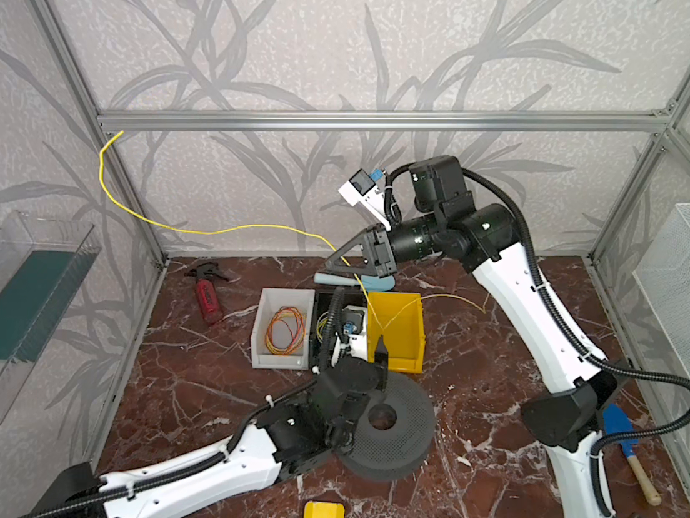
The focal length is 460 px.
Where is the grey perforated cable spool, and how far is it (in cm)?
(410, 438), 84.7 cm
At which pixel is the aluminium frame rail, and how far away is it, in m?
(647, 123), 0.969 m
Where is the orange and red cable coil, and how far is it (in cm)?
(284, 334), 101.3 cm
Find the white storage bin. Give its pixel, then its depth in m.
(283, 328), 1.015 m
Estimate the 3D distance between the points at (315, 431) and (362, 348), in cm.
13.4
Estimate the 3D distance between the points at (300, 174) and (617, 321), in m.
0.866
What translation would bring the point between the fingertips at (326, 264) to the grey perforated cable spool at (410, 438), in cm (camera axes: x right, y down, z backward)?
14.3, 30.9, -16.6
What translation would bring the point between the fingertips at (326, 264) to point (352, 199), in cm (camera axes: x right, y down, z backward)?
3.9, -8.9, 4.0
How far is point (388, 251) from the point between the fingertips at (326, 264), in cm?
10.8
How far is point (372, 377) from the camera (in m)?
0.568
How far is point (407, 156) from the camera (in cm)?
106.2
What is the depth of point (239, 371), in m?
1.011
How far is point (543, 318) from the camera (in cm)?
54.1
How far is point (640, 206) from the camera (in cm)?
111.0
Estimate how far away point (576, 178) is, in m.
1.112
